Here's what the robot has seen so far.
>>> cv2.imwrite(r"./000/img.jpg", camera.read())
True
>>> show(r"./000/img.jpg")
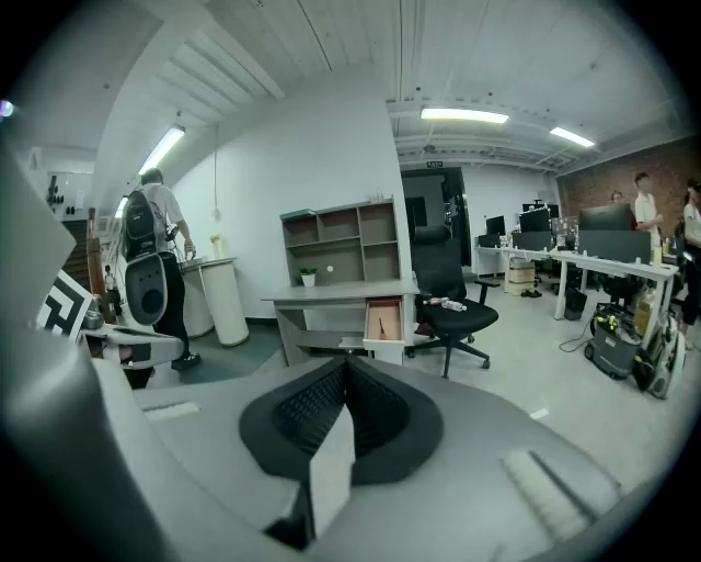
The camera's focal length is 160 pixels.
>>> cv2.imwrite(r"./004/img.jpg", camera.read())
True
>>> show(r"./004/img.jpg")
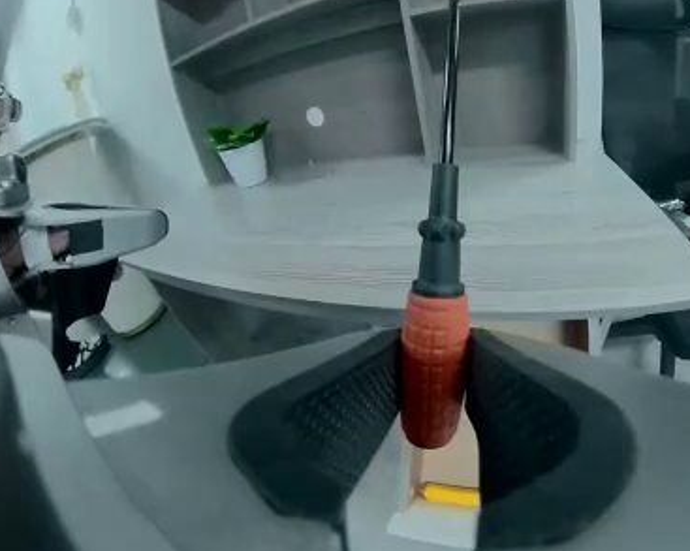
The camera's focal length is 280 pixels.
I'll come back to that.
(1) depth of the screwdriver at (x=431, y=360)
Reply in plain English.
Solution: Close to 10.4 cm.
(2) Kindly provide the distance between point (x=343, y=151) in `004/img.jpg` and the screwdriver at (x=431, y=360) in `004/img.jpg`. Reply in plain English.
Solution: It's about 65.6 cm.
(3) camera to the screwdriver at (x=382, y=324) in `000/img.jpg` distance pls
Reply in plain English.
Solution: Close to 90.5 cm.
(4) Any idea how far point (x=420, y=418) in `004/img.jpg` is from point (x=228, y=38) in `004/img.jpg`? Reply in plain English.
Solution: My estimate is 72.2 cm.
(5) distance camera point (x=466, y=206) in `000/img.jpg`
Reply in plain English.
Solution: Roughly 320.1 cm from the viewpoint.
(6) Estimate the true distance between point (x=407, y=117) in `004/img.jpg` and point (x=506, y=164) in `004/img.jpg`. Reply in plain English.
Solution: It comes to 25.7 cm.
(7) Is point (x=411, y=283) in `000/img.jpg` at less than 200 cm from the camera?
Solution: Yes
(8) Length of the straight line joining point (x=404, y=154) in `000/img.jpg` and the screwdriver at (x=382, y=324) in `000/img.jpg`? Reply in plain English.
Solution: About 368.0 cm.
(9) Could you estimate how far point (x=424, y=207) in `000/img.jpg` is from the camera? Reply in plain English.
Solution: Maybe 379.7 cm.
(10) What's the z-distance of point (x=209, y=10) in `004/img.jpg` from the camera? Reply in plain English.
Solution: Looks like 56.9 cm.
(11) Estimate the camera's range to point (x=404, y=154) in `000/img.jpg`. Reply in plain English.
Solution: It's roughly 299.6 cm from the lens.
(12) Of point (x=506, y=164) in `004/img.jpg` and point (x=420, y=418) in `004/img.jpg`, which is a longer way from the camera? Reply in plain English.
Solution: My answer is point (x=506, y=164) in `004/img.jpg`.
